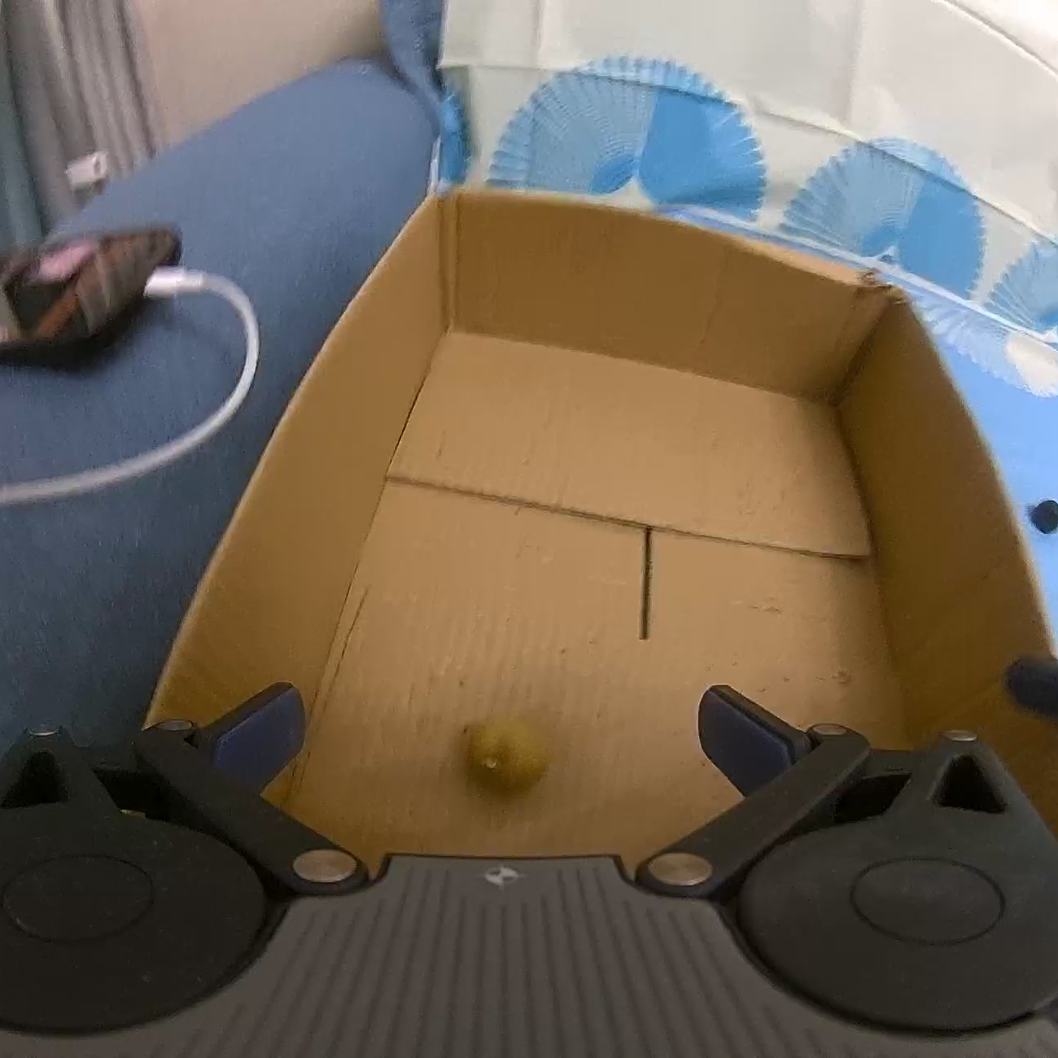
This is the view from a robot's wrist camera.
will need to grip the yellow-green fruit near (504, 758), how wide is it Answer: 3 centimeters
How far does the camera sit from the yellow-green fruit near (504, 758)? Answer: 22 centimeters
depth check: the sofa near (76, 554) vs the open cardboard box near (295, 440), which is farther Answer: the open cardboard box
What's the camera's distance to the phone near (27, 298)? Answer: 17 centimeters
